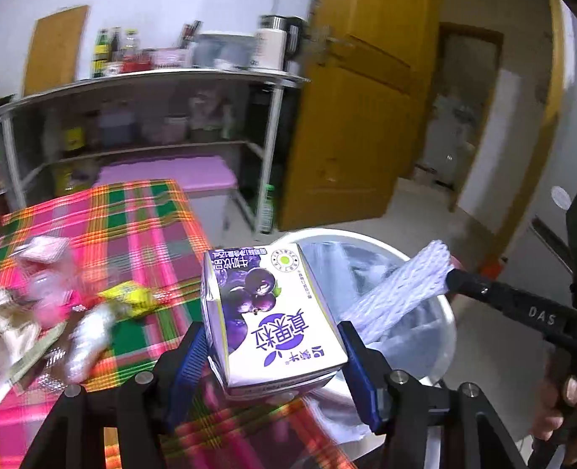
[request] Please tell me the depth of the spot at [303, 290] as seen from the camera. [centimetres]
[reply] About 11.3 centimetres from the camera.
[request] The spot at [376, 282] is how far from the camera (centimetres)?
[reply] Around 36.3 centimetres.
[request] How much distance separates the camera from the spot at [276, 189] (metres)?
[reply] Approximately 1.204 metres.
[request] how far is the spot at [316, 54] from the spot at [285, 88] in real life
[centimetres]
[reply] The distance is about 35.6 centimetres.
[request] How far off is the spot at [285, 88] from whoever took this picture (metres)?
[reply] The spot at [285, 88] sits about 1.161 metres away.
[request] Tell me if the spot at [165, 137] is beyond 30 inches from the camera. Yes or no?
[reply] Yes
